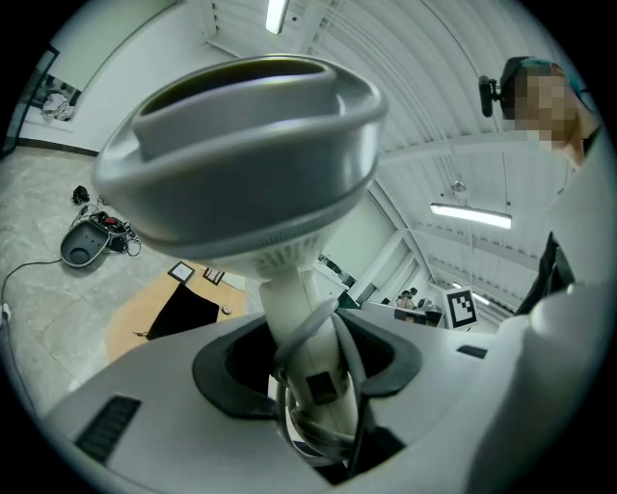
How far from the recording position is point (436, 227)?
2.43 meters

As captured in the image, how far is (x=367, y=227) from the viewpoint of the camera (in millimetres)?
2924

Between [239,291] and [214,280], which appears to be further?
[239,291]

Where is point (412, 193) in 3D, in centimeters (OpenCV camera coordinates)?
(195.3, -92.2, 226.2)

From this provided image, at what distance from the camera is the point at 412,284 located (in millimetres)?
3750

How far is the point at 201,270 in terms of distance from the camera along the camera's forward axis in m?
0.80

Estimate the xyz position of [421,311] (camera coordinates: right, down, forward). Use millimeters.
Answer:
(182, 107, 181)

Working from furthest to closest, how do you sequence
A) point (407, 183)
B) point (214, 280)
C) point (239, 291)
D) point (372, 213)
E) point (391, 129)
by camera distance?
point (372, 213), point (407, 183), point (391, 129), point (239, 291), point (214, 280)

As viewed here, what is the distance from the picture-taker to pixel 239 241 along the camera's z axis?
2.20 inches

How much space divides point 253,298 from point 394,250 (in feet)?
11.20

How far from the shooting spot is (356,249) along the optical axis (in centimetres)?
298.9

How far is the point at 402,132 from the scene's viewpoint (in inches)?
54.88

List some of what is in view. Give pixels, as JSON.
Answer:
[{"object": "hair dryer", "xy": [252, 145]}]

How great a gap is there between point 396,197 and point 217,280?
3.23 metres

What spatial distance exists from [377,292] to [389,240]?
1.54 m

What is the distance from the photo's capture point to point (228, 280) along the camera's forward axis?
35.77 inches

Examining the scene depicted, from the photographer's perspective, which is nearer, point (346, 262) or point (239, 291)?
point (239, 291)

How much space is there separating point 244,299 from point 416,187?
9.530ft
